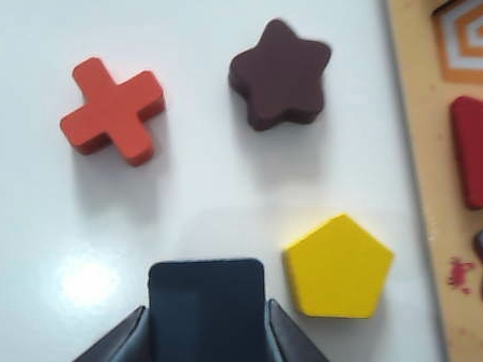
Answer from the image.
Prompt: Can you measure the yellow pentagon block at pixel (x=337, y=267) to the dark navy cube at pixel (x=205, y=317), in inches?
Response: Best guess: 2.0 in.

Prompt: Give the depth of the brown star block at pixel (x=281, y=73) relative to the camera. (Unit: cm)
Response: Maybe 15.9 cm.

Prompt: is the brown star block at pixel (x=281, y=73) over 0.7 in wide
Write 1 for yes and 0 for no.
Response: 1

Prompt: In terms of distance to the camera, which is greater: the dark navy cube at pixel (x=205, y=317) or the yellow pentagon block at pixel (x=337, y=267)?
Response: The yellow pentagon block is further.

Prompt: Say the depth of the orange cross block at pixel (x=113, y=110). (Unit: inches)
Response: Roughly 6.1 in from the viewpoint.

